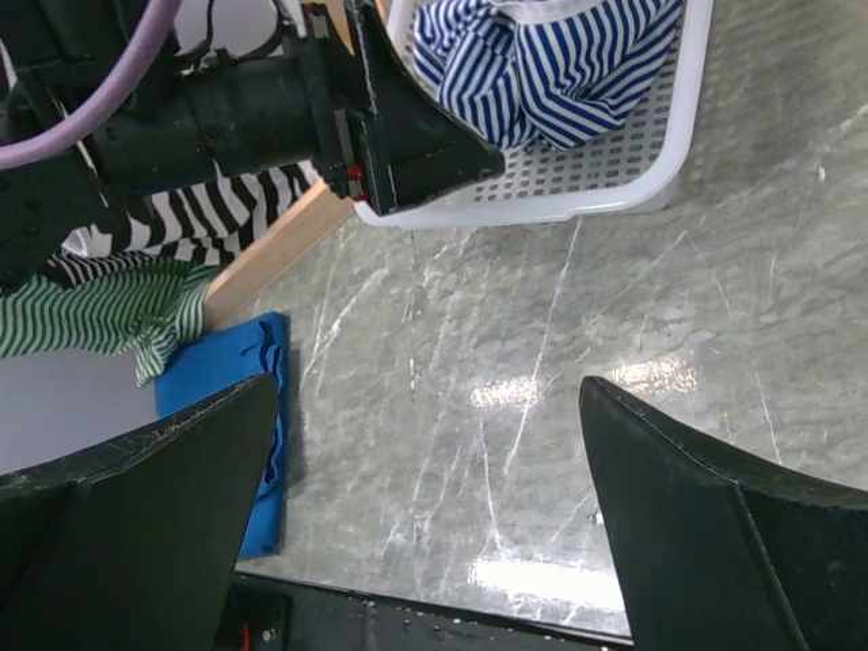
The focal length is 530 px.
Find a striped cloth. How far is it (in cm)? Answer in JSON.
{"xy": [552, 71], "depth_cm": 38.7}
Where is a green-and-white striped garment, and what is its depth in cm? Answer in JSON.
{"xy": [145, 308], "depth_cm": 73.1}
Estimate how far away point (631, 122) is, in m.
0.408
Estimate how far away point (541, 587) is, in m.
0.385
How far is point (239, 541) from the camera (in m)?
0.124
